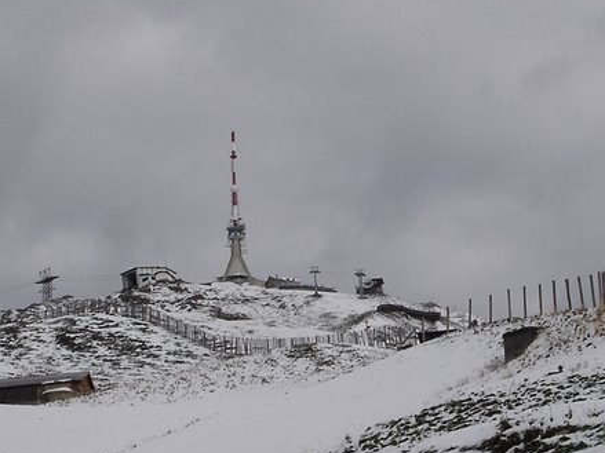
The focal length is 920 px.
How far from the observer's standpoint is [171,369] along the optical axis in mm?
75888

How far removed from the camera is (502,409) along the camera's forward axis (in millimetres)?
16852

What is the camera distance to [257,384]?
156 ft

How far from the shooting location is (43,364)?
79286 mm

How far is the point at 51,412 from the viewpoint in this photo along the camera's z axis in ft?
140

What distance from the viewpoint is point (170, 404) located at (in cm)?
4307

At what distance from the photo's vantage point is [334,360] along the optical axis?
209 ft
